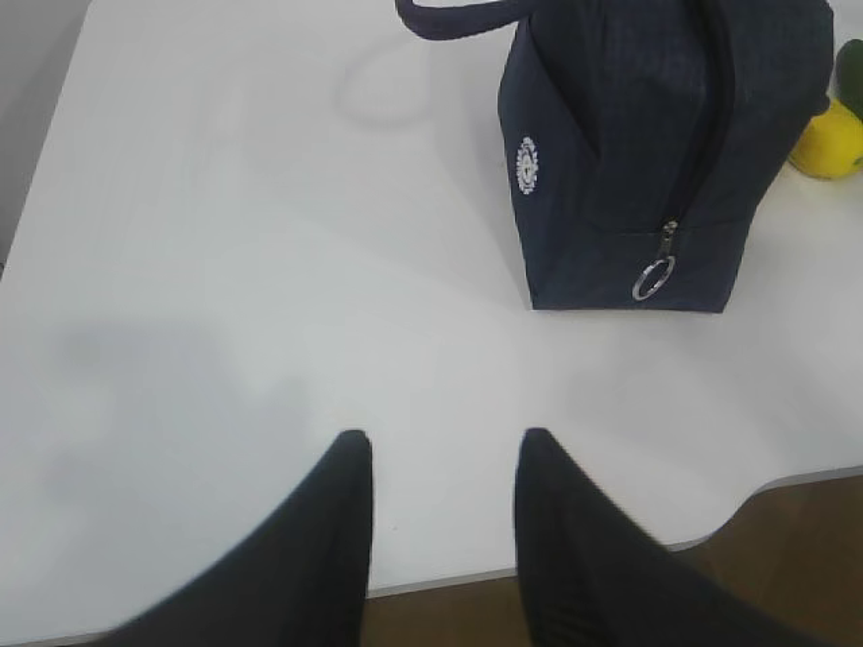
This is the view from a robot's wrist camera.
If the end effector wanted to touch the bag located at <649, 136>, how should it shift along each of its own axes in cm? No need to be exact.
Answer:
11 centimeters right, 3 centimeters up and 26 centimeters forward, gripper frame.
